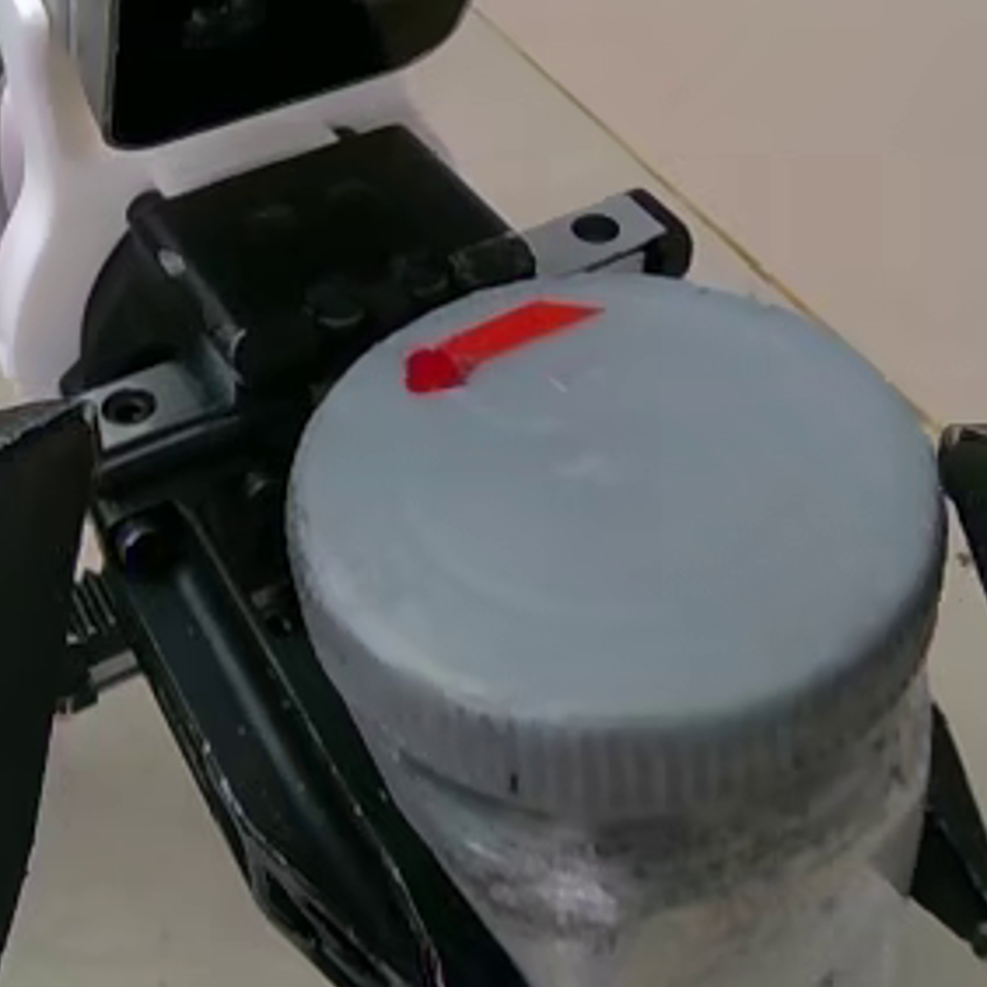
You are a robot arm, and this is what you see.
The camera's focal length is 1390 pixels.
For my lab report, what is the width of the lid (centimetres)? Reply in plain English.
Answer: The real width of the lid is roughly 4.5 cm.
